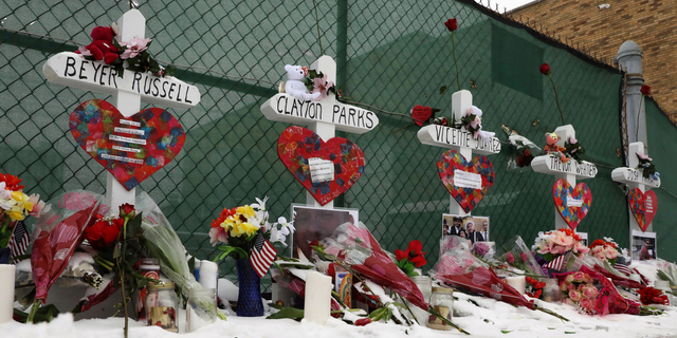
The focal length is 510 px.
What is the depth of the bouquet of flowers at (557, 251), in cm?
245.5
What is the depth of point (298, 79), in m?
2.065
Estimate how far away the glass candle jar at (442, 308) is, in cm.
164.3
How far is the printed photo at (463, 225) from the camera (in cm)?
252.6
